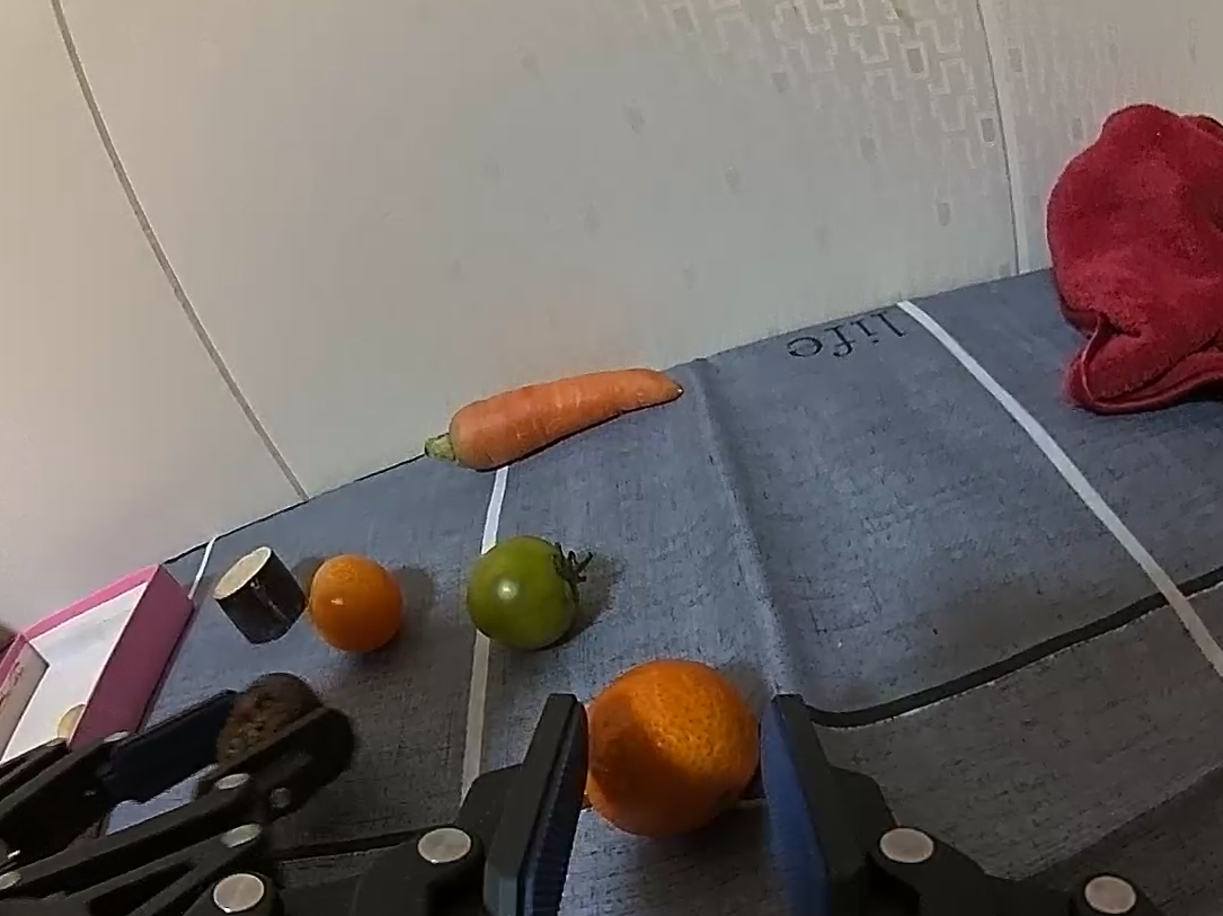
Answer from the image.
The green tomato at (528, 584), compared to the red cloth at (1197, 273), appears on the left side in the image.
The red cloth at (1197, 273) lies, in relation to the carrot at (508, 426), on the right side of it in the image.
The carrot is the target; the vertical direction the green tomato at (528, 584) needs to travel in the image is up.
the depth move for the carrot to reach the green tomato at (528, 584), relative to the camera, is closer
Along the image's vertical axis, the red cloth at (1197, 273) is displaced from the carrot in this direction: up.
